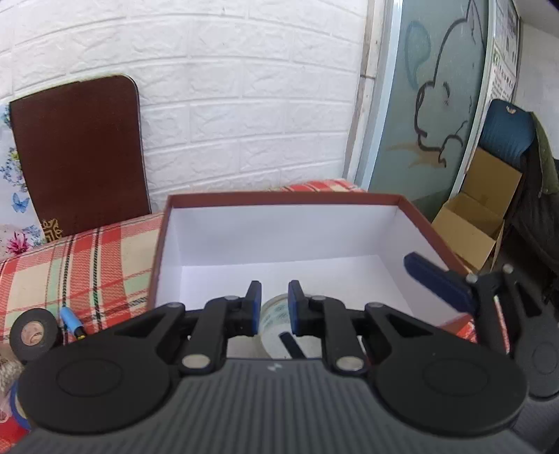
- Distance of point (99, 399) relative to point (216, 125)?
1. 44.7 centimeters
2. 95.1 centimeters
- 1. 44.7 centimeters
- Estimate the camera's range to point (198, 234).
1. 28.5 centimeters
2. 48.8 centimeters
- 1. 28.5 centimeters
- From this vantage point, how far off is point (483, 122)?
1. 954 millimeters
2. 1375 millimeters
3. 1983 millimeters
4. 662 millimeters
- 1. 954 millimeters
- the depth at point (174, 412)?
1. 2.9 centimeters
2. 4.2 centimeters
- 2. 4.2 centimeters
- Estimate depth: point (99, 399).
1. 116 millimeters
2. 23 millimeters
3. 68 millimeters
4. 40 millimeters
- 4. 40 millimeters
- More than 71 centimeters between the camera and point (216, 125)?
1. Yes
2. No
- 2. No
